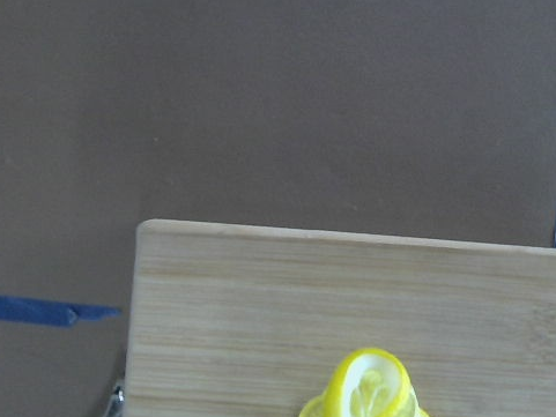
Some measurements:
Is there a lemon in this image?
Yes
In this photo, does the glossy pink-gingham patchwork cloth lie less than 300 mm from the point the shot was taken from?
No glossy pink-gingham patchwork cloth in this image
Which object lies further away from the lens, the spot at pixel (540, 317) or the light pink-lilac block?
Not in this picture
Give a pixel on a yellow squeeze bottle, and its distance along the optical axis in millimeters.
Not in the image
